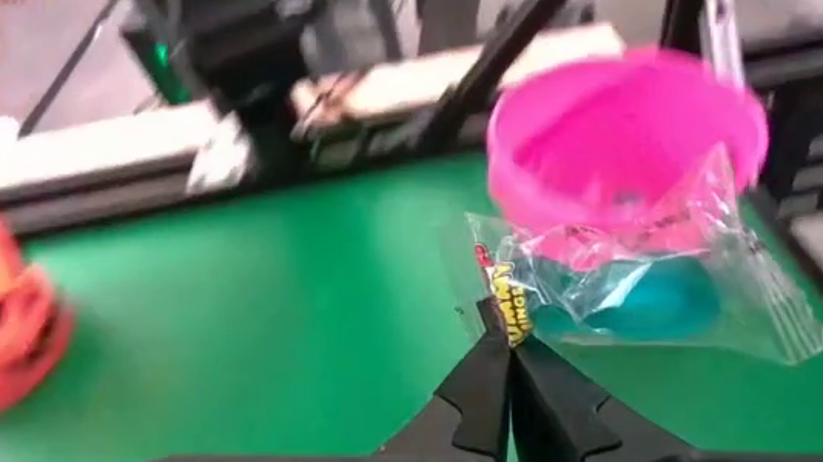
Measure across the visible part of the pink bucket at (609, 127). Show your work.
Real size ≈ 14.6 cm
Edge pixels: (489, 171), (764, 119)
Size in the image = sqrt((764 - 489)^2 + (171 - 119)^2) = 280 px
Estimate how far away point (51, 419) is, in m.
0.335
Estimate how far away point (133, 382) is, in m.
0.345
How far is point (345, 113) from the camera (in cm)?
49.9
